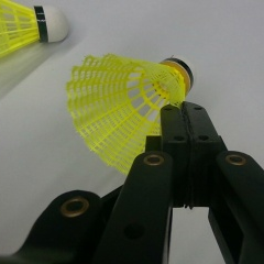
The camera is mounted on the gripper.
**Question:** From where this photo was taken, how far away is the yellow shuttlecock at pixel column 119, row 105?
Options: 106 mm | 174 mm
**Answer:** 174 mm

**Question:** What's the depth to pixel column 39, row 122?
Options: 137 mm | 196 mm
**Answer:** 196 mm

**Question:** Report the depth value at pixel column 107, row 199.
Options: 133 mm | 77 mm | 400 mm | 231 mm
**Answer:** 77 mm

**Question:** What's the distance between the yellow shuttlecock at pixel column 119, row 105 and pixel column 119, row 20?
Options: 222 mm | 142 mm | 91 mm
**Answer:** 91 mm

**Question:** how far away is pixel column 54, row 77 from the camera in this shot
Options: 579 mm | 975 mm | 204 mm | 344 mm
**Answer:** 204 mm

**Question:** How far from the camera would you say pixel column 21, row 140 is?
Options: 517 mm | 316 mm | 193 mm
**Answer:** 193 mm

**Question:** What is the depth value of pixel column 227, row 131?
Options: 94 mm | 23 mm | 47 mm | 189 mm
**Answer:** 189 mm

**Question:** Estimate depth: pixel column 119, row 20.
Options: 462 mm | 988 mm | 216 mm
**Answer:** 216 mm

